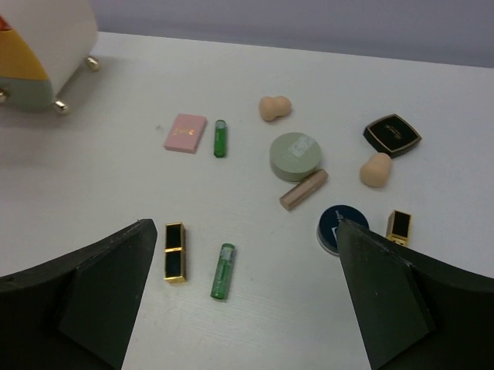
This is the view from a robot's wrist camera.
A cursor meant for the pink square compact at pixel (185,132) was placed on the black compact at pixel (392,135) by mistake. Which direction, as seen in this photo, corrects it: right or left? left
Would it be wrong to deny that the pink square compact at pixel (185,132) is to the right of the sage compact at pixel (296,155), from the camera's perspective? no
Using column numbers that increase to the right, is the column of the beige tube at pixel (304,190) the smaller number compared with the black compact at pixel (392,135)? yes
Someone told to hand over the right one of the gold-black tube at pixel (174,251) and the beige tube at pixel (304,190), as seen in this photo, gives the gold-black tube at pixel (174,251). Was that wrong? yes
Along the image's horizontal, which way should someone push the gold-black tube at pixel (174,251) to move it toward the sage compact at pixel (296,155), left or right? right
